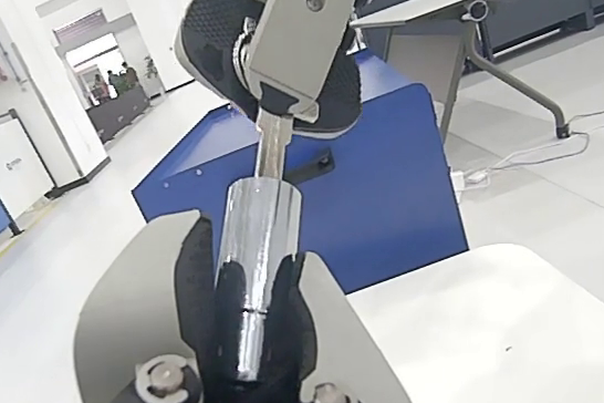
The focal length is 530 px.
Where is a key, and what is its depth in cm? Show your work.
Location: (271, 146)
Edge pixels: (272, 177), (274, 115)
Apparent size = √((274 - 272)² + (177 - 115)²) = 62 px
Actual size ≈ 1.8 cm
Depth = focal length · actual size / apparent size = 530 · 1.8 / 62 = 15.4 cm
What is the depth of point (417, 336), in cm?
55.6
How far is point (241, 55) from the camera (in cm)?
15.4
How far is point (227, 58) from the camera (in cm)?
15.7
